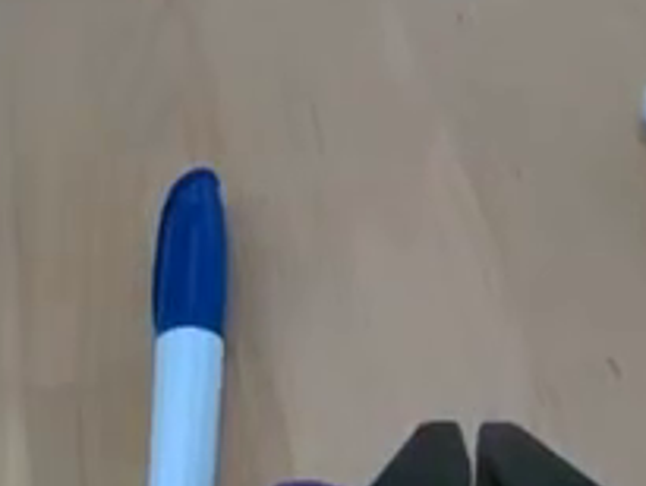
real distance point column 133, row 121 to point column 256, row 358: 3 inches
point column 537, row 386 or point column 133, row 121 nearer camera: point column 537, row 386
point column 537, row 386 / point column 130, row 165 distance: 4 inches
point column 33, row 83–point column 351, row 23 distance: 3 inches
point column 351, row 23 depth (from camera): 10 inches
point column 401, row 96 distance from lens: 9 inches
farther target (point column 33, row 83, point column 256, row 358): point column 33, row 83
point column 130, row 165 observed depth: 9 inches
